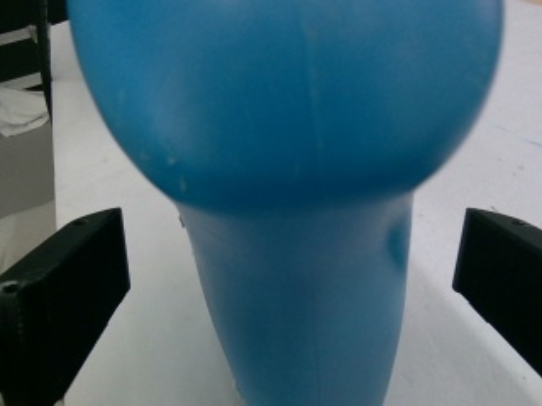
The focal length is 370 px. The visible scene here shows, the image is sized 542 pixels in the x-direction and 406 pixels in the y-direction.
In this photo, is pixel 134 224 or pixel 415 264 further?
pixel 134 224

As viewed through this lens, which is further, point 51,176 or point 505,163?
point 51,176

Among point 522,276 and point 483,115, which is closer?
point 522,276

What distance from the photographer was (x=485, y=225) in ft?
0.29

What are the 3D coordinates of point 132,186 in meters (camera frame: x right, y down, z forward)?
(-0.098, -0.012, 0.259)

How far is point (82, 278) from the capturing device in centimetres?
7.3

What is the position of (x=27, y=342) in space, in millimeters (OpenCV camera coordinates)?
(-39, 23, 58)

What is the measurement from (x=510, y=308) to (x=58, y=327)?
0.09 meters

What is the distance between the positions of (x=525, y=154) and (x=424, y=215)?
0.09m

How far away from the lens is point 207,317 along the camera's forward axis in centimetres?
18.2

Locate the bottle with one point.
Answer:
(297, 170)

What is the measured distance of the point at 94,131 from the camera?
317mm

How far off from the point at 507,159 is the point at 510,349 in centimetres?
12.8

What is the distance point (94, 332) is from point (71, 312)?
0.01 metres

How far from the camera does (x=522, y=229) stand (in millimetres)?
84

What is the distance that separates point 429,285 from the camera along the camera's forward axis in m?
0.18

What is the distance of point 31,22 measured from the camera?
4.852 ft

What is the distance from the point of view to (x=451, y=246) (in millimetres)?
196
